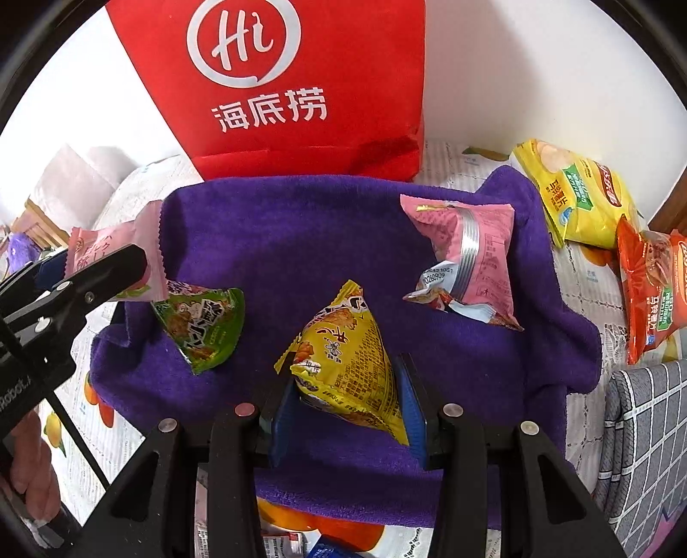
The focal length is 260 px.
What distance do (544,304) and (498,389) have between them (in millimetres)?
60

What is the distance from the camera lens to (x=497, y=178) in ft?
0.581

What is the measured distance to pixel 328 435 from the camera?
0.138 metres

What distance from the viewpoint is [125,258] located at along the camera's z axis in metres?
0.087

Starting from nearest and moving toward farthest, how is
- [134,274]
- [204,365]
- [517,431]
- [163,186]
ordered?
[517,431]
[134,274]
[204,365]
[163,186]

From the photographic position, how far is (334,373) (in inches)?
3.65

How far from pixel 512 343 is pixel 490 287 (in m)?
0.049

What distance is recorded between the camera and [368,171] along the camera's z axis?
197 mm

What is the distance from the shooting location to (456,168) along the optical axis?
232 millimetres

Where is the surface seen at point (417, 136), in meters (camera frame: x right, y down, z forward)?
(0.051, -0.115, 0.166)

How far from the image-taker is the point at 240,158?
20.1 centimetres

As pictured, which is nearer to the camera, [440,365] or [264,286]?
[440,365]

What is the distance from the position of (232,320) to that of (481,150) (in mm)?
307

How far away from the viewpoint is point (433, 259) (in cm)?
17.9

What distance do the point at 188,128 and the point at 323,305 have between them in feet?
0.662

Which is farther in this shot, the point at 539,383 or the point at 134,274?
the point at 539,383

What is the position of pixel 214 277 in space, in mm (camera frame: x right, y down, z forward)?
(-110, -13, 196)

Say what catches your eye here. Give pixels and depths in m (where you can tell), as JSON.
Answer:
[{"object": "green triangular snack", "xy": [202, 326], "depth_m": 0.148}, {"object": "grey checked cushion", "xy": [643, 434]}, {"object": "yellow chip bag", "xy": [575, 193]}, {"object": "orange chip bag", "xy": [656, 288]}, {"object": "towel", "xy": [292, 241], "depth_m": 0.199}, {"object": "yellow triangular snack", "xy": [347, 361], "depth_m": 0.099}]
